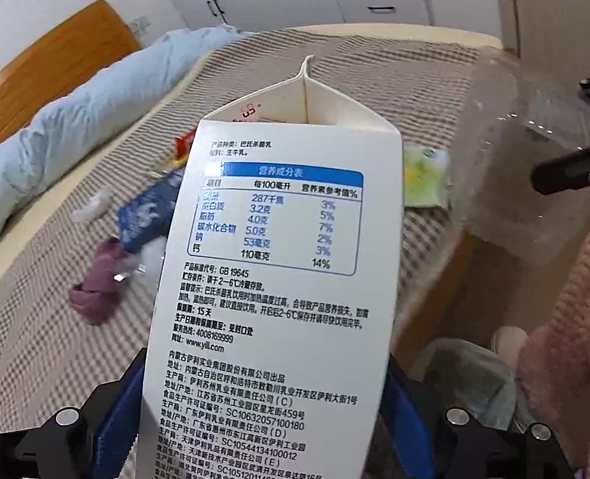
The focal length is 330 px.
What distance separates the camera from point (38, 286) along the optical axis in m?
0.48

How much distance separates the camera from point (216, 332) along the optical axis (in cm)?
8.5

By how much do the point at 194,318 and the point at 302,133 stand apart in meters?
0.07

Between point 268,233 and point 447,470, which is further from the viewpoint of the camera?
point 268,233

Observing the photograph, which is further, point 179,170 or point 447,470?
point 179,170

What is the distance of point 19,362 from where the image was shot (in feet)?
1.19

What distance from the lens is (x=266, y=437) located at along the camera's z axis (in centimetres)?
7.5

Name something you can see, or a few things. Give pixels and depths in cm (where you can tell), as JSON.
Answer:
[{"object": "clear box", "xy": [512, 165]}, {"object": "purple cloth", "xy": [99, 282], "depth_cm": 34.2}, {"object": "grey-green bag", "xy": [465, 376]}, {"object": "white milk carton", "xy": [266, 308], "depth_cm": 8.6}]

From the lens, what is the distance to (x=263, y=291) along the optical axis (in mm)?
87

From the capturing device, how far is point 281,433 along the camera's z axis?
2.97 inches

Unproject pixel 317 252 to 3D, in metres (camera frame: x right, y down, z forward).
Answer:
(0.006, 0.004, 0.089)

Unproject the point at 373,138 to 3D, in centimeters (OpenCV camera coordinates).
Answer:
(2.5, -3.2, 9.7)

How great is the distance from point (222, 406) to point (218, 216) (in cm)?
5.5

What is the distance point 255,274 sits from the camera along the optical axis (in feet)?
0.29

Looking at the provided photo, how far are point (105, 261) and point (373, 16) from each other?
1.56 metres

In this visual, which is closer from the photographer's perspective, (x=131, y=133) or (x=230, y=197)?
(x=230, y=197)

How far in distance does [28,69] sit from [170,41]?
3.856 feet

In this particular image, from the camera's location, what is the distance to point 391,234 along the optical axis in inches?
3.48
